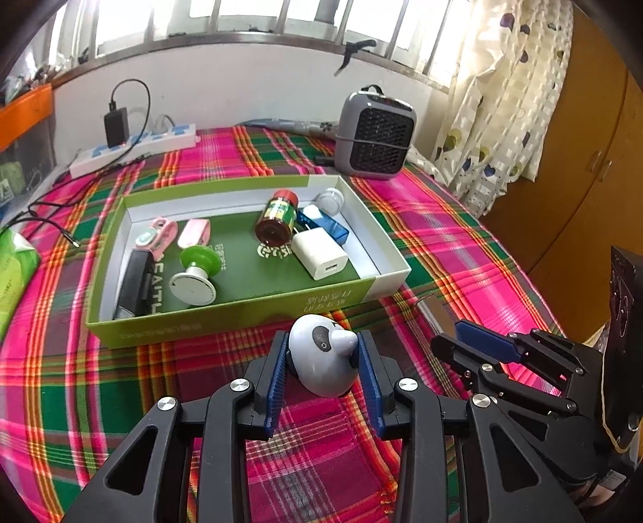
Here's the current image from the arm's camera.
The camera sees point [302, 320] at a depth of 11.6 cm.
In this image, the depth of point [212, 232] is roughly 21.7 cm.
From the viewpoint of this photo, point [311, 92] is 45.0 cm away.
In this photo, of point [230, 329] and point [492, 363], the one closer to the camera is point [492, 363].
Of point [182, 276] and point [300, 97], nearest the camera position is point [182, 276].
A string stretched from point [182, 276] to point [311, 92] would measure 51.9 cm.
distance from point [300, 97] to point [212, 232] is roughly 43.1 cm
